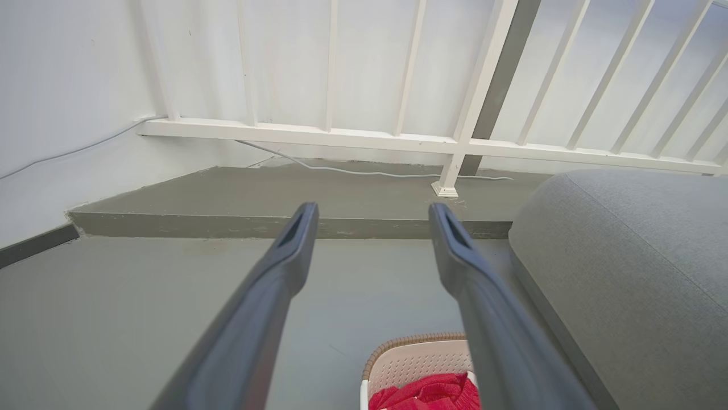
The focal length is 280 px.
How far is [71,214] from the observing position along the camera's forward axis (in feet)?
2.077

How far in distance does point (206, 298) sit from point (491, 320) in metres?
0.671

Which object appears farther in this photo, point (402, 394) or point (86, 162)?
point (86, 162)

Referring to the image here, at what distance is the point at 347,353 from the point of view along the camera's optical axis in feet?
1.761

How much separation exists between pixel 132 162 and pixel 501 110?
115.9cm

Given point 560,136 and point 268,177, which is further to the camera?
point 560,136

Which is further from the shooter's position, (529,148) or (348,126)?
(348,126)

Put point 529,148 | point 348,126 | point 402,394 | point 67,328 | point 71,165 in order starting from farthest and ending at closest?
point 348,126 → point 529,148 → point 71,165 → point 67,328 → point 402,394

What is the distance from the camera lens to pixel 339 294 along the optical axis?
641mm

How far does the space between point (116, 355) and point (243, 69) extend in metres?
0.630

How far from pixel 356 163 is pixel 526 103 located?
663 millimetres

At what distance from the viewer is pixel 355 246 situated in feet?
2.519

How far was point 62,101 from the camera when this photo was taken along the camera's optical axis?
0.526 meters

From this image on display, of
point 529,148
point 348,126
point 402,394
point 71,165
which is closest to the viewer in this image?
point 402,394

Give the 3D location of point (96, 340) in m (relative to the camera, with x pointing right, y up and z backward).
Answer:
(-0.494, -0.270, -0.487)

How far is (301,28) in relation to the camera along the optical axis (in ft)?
2.655

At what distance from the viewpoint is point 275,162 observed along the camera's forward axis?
94.2 cm

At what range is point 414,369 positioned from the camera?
46.8cm

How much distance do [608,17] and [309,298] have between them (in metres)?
1.238

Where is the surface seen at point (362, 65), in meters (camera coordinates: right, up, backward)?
(-0.002, 0.422, -0.889)

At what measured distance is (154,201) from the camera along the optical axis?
2.305 feet

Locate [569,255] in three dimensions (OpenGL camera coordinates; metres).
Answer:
(0.394, -0.114, -0.517)

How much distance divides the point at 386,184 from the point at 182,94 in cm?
62.4
